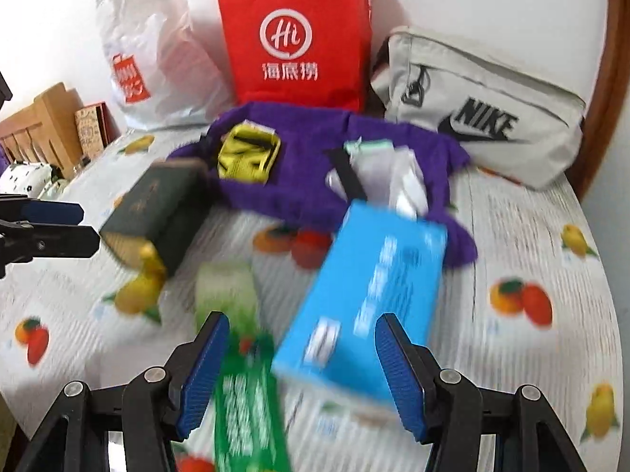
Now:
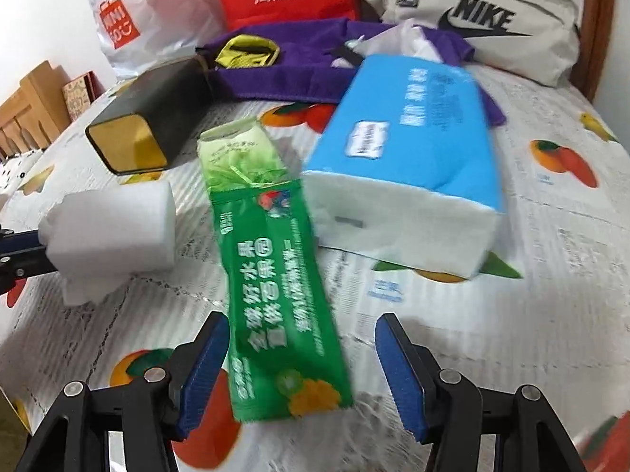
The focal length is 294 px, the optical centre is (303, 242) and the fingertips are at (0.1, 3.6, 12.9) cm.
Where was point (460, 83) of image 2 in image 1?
[426, 260]
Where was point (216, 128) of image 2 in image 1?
[212, 257]
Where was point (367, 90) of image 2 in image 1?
[339, 269]
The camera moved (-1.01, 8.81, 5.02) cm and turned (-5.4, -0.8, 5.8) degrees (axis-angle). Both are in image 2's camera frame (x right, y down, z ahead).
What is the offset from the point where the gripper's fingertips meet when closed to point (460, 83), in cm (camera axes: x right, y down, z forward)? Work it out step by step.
Match in image 1: (426, 260)
Lens distortion: too large to triangulate
Depth ~ 15.1 cm
Right of the camera ~ 10.2 cm
Down from the camera ~ -10.4 cm
From the fingertips = (right, down, depth) - fingertips = (10.2, -10.4, 15.1) - (0.1, 3.6, 12.9) = (10.1, -14.0, 2.2) cm
Between the fingers? no
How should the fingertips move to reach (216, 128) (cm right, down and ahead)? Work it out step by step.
Match in image 1: (212, 257)
Lens distortion: too large to triangulate
Depth ~ 19.9 cm
Right of the camera ~ -6.4 cm
Down from the camera ~ -8.5 cm
From the fingertips = (right, down, depth) - fingertips = (-6.4, -8.5, 19.9) - (0.1, 3.6, 12.9) = (-6.5, -12.1, 7.0) cm
Between the fingers? no
